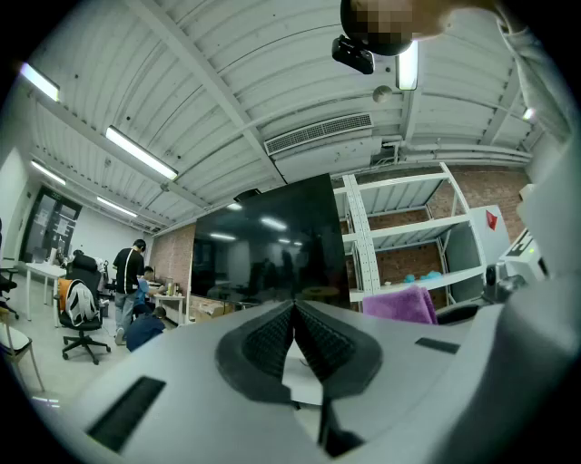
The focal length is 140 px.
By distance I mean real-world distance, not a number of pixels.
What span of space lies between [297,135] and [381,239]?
4.532ft

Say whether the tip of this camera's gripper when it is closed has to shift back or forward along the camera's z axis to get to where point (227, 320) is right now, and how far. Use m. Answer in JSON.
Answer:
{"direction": "back", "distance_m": 0.039}

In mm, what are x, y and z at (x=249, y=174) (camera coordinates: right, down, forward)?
(-700, -1013, 2211)

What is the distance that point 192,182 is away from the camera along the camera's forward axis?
2.254 m

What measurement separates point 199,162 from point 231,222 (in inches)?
68.54

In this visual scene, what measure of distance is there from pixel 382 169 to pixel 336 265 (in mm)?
1728

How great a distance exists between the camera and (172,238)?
11.003 ft

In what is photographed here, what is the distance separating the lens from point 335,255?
23.96 inches

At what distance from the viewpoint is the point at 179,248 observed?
9.843 ft

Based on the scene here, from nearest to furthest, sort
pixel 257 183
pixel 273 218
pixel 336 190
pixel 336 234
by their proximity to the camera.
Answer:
pixel 336 234 < pixel 273 218 < pixel 336 190 < pixel 257 183

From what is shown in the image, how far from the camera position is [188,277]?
249.8cm

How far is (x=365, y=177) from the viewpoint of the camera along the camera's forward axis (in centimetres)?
167.9

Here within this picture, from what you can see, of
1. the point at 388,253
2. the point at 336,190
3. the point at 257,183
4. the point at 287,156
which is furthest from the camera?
the point at 257,183

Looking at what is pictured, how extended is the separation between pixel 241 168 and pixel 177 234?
2920 millimetres

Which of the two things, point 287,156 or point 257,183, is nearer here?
point 287,156

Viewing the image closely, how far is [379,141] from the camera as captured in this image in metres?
1.247

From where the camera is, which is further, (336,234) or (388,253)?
(388,253)

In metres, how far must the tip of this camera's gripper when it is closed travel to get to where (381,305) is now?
0.088

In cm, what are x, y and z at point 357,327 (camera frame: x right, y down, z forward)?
(3.7, 5.2, 6.2)

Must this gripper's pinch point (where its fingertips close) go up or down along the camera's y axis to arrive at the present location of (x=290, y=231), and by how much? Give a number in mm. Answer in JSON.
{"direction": "up", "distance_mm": 61}

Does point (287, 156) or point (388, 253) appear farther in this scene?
point (287, 156)

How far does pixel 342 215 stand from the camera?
4.955 feet

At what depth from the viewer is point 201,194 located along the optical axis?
262.6 centimetres

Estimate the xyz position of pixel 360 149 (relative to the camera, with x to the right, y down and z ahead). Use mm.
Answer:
(845, -1001, 1377)

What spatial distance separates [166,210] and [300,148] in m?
4.034

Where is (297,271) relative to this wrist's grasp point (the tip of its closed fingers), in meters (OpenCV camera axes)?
(0.029, 0.137, 0.549)

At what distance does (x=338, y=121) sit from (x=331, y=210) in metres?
1.238
